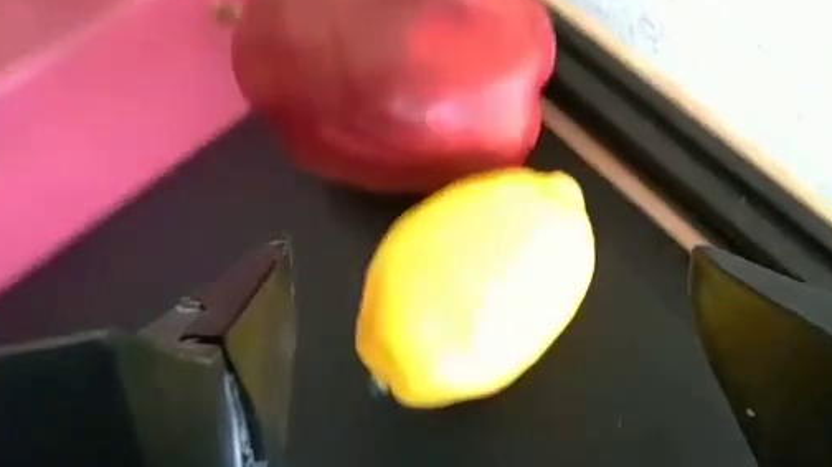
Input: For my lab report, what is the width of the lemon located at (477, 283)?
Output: 6.1 centimeters.
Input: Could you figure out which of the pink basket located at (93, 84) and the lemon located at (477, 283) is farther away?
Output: The pink basket.
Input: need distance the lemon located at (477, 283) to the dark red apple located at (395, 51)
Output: 6.0 centimeters.
